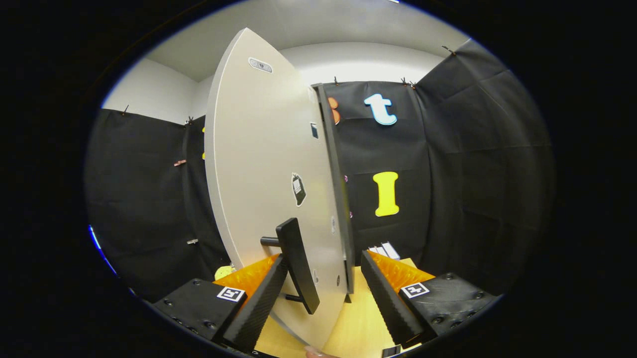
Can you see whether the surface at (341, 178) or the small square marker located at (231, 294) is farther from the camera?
the surface at (341, 178)

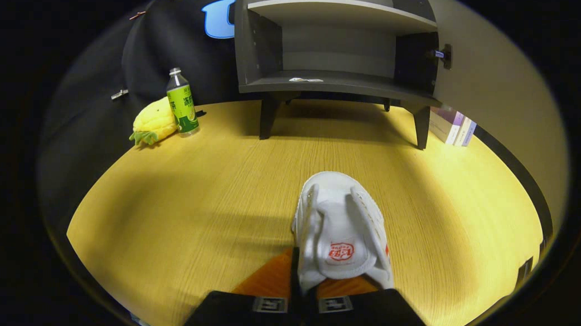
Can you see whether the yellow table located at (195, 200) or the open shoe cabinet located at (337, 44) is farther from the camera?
the open shoe cabinet

